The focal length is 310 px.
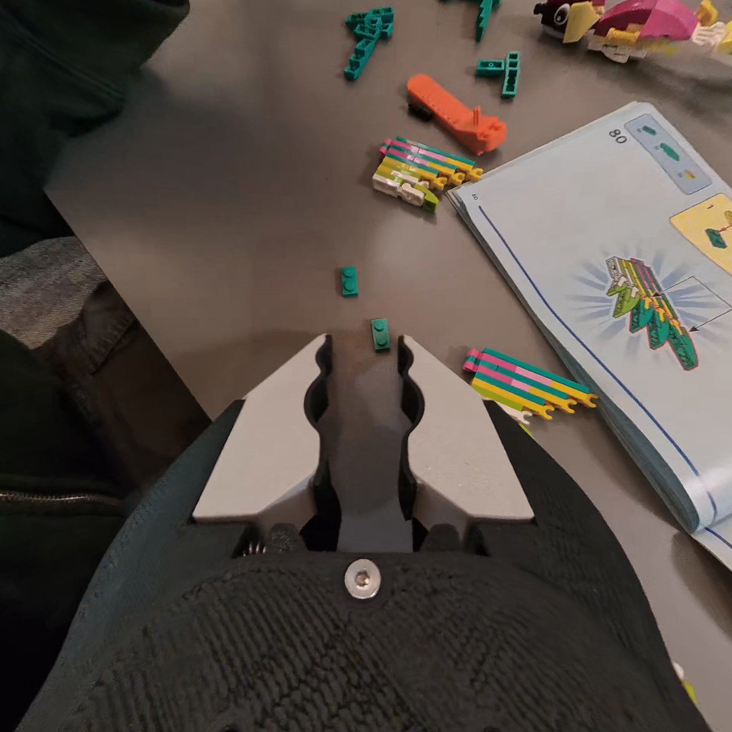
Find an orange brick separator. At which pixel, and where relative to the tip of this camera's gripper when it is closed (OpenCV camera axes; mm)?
(455, 114), offset (54, -135, 29)

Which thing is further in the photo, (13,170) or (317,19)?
(317,19)

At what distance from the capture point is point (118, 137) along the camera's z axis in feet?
0.667

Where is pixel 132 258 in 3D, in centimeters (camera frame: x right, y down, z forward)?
(-13.7, -6.3, 18.0)

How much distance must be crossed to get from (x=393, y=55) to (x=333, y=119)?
0.064 metres

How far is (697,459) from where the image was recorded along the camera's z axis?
0.122 m

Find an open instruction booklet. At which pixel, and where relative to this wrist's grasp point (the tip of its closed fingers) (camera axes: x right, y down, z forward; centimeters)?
[594,317], offset (11.1, -1.0, -0.4)

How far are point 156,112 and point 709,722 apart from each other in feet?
1.357

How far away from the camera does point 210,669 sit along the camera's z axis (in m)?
0.041

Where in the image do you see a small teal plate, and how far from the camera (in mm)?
[380,334], 155 mm

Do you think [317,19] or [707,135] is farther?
[317,19]

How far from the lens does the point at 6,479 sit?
16.6cm

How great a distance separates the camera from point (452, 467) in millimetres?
73

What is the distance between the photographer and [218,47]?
8.56 inches

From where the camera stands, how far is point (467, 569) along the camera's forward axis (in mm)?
51

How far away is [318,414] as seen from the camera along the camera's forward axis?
4.25 inches

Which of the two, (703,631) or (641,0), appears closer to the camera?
(703,631)

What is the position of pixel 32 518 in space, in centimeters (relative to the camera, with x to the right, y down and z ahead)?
(-18.2, 8.3, 16.8)

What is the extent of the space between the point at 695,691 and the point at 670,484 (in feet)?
0.245

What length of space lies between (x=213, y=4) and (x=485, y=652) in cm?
38.2

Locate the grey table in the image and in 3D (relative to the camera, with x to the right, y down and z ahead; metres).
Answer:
[237, 198], at (-0.078, -0.101, 0.186)
